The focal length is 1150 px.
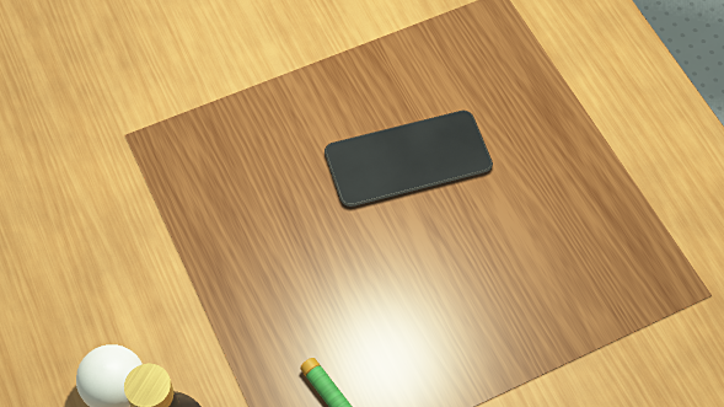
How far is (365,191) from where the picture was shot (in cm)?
106.7

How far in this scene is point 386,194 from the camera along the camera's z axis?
41.96 inches

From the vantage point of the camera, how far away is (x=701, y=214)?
1.072 metres

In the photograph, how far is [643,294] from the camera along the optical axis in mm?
1029

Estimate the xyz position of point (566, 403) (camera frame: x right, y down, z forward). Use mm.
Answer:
(175, 172, 979)

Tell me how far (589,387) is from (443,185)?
0.762 ft

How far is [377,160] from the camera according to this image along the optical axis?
108.4 centimetres

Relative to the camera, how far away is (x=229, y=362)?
99.1 centimetres

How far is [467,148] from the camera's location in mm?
1092

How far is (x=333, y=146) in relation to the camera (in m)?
1.090

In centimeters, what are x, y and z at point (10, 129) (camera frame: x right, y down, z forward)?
(-33.9, -7.1, 110.5)

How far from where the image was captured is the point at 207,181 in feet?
3.540

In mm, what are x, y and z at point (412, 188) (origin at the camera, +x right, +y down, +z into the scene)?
(47, -14, 1069)
